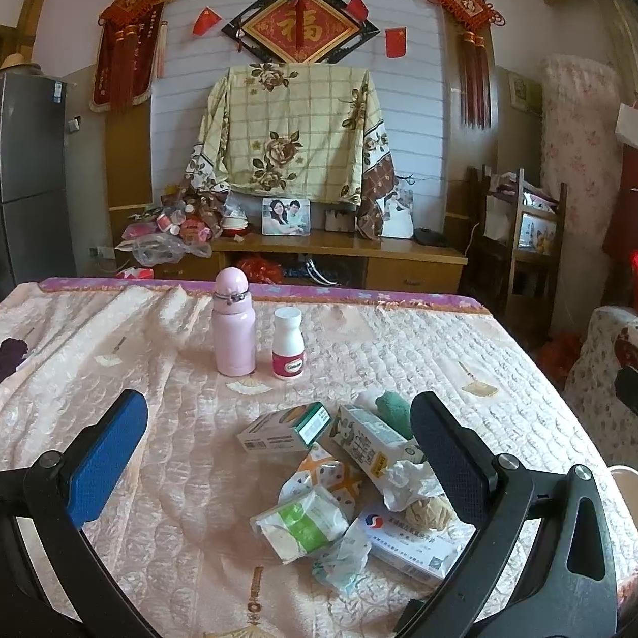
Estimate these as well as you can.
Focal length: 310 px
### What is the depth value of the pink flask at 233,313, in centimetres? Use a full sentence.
The z-distance from the camera to the pink flask at 233,313 is 44.4 centimetres.

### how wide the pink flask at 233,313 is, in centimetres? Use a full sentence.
The span of the pink flask at 233,313 from edge to edge is 6.4 centimetres.

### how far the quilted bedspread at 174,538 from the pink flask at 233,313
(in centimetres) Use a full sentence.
The distance separating the quilted bedspread at 174,538 and the pink flask at 233,313 is roughly 30.5 centimetres.

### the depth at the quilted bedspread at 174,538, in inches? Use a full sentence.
Along the camera's viewing axis, the quilted bedspread at 174,538 is 9.2 inches out.

